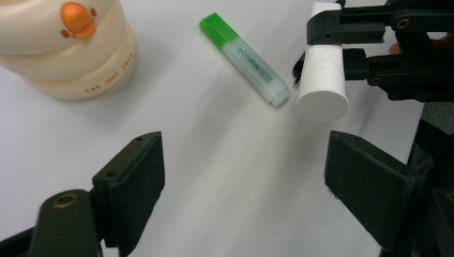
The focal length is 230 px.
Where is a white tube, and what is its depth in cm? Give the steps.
Pixel: (322, 102)
Edges: (322, 45), (322, 121)
Size in the image = 121 - 45 = 76 px
Physical size ≈ 5.2 cm
Distance = focal length · physical size / size in the image = 230 · 5.2 / 76 = 15.7 cm
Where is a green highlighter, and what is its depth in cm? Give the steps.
Pixel: (269, 84)
Edges: (204, 18), (285, 101)
Size in the image = √((285 - 204)² + (101 - 18)²) = 116 px
Physical size ≈ 12.3 cm
Distance = focal length · physical size / size in the image = 230 · 12.3 / 116 = 24.4 cm
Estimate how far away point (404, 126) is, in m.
0.24
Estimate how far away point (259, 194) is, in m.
0.20
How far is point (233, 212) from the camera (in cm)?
19.7
